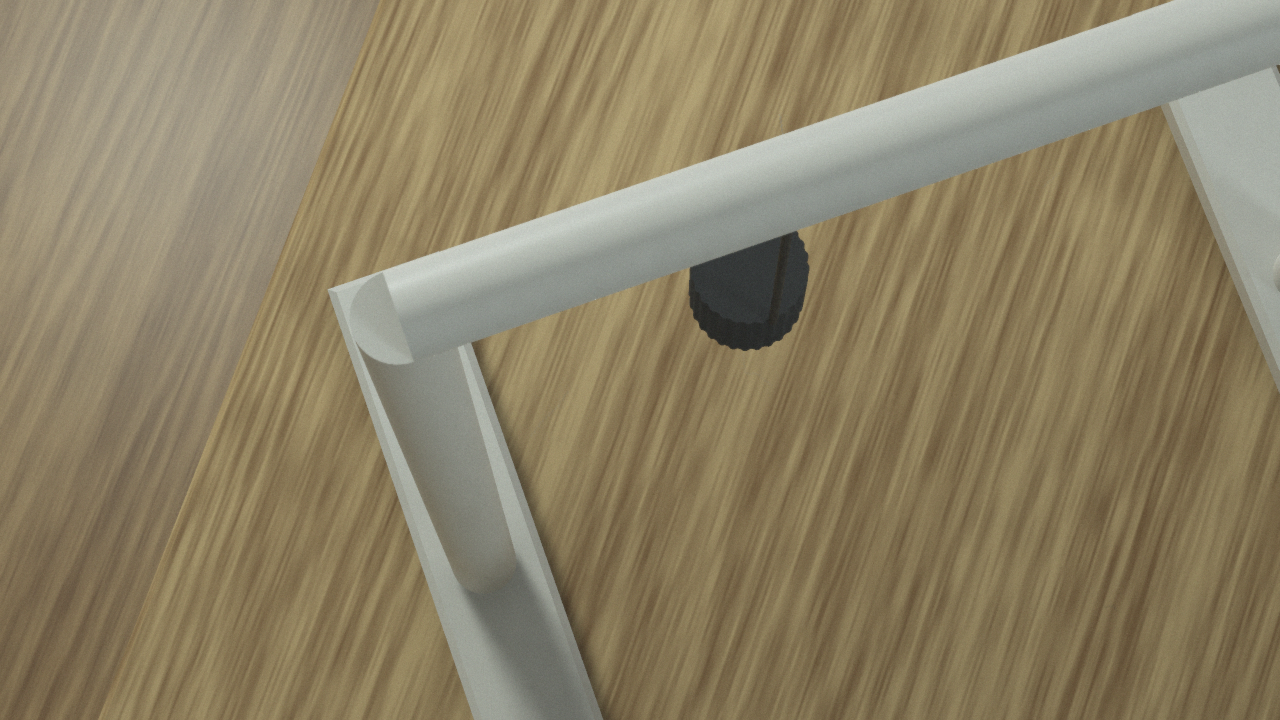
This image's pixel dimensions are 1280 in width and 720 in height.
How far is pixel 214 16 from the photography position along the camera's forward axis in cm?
170.5

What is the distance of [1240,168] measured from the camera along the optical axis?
2.478 ft

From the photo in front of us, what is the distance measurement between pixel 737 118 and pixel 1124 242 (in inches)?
4.15

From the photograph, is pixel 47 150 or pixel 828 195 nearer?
pixel 828 195

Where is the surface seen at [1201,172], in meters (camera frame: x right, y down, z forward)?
(0.144, -0.048, 0.756)

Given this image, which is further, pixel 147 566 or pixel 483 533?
pixel 147 566

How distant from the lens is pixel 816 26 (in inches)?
30.60

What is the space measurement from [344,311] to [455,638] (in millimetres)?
88

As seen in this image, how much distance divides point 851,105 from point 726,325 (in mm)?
193

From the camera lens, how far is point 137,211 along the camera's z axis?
1.678 m

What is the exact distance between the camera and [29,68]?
1.698m

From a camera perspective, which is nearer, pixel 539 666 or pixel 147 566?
pixel 539 666

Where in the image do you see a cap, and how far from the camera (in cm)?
(747, 294), 58.8 cm

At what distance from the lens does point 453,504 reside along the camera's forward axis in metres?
0.611

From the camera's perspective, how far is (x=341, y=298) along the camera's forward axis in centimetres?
74.9

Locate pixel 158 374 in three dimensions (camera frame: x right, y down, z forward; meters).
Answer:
(-0.271, 0.008, 1.657)

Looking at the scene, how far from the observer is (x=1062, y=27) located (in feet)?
2.549

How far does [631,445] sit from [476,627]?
6.3 cm
